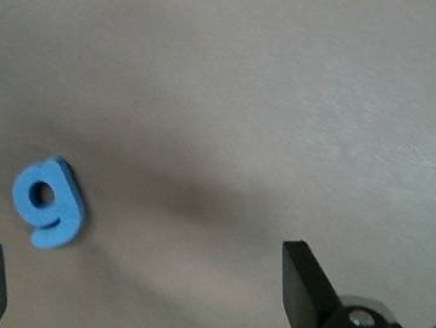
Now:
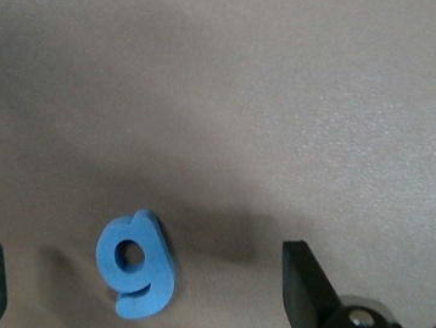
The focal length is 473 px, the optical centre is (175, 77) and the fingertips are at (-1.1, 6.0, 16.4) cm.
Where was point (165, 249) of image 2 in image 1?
[72, 189]
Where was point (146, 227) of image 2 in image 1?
[55, 170]
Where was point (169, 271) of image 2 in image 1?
[76, 207]
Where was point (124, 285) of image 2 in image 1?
[37, 220]
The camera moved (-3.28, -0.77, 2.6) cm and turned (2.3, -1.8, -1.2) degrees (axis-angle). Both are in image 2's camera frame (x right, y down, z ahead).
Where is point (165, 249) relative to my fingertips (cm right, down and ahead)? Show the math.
Same point in image 1: (72, 189)
Lens distortion: small
Without the rotation = (72, 189) rotated by (-2.3, 1.8, 1.2) degrees = (84, 206)
Disparity in x = 84 - 165 = -81 px
Pixels from centre = 84 - 175 = -91 px
Depth = (focal length * move right - pixels from centre * move ahead) / disparity = (473 * (-3.28) - (-91) * 2.6) / (-81) = (-1551.44 - (-236.6)) / (-81) = -1314.84 / (-81) = 16.2 cm
Right of the camera = (x - centre x) * depth / focal length = (165 - 175) * 16.2 / 473 = -0.3 cm
Down from the camera = (y - centre y) * depth / focal length = (249 - 77) * 16.2 / 473 = 5.9 cm
From the fingertips = (right, down, depth) - fingertips = (-0.3, 5.9, 16.2) - (-1.1, 6.0, 16.4) = (0.8, -0.1, -0.2) cm
Between the fingers? yes
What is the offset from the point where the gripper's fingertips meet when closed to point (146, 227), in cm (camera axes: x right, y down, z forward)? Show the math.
Same point in image 1: (55, 170)
Lens distortion: small
Without the rotation = (55, 170) rotated by (-2.3, 1.8, 1.2) degrees = (68, 187)
Disparity in x = 68 - 146 = -78 px
Pixels from centre = 68 - 175 = -107 px
Depth = (focal length * move right - pixels from centre * move ahead) / disparity = (473 * (-3.28) - (-107) * 2.6) / (-78) = (-1551.44 - (-278.2)) / (-78) = -1273.24 / (-78) = 16.3 cm
Right of the camera = (x - centre x) * depth / focal length = (146 - 175) * 16.3 / 473 = -1.0 cm
Down from the camera = (y - centre y) * depth / focal length = (227 - 77) * 16.3 / 473 = 5.2 cm
From the fingertips = (right, down, depth) - fingertips = (-1.0, 5.2, 16.3) - (-1.1, 6.0, 16.4) = (0.1, -0.8, -0.1) cm
Between the fingers? yes
